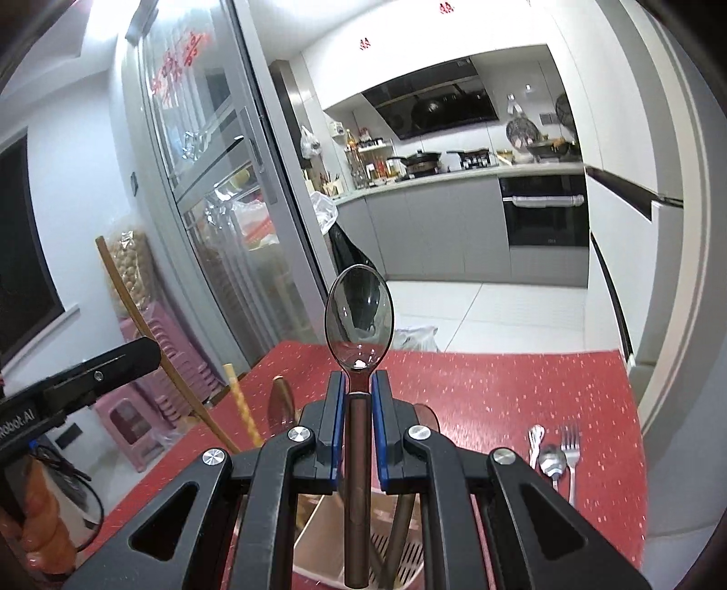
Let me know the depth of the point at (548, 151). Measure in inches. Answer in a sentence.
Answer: The camera sees the point at (548, 151) at a depth of 46.5 inches.
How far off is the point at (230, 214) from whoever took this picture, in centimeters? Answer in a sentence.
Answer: The z-distance from the camera to the point at (230, 214) is 70.3 centimeters.
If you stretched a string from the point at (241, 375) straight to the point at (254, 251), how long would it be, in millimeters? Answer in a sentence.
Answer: The point at (241, 375) and the point at (254, 251) sit about 694 millimeters from each other.
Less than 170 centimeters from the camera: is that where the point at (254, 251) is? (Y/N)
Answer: Y
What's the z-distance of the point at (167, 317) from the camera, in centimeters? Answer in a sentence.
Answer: The depth of the point at (167, 317) is 123.1 centimeters.
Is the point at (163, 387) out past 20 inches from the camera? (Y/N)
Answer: Y
